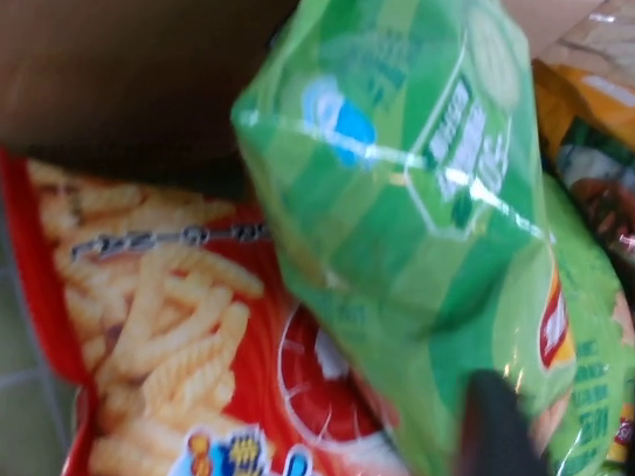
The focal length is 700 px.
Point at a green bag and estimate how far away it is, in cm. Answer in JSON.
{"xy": [386, 122], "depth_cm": 15.6}
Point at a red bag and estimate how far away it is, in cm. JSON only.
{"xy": [220, 404], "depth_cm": 22.2}
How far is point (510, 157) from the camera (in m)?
0.187
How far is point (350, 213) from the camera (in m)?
0.162
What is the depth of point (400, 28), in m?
0.167
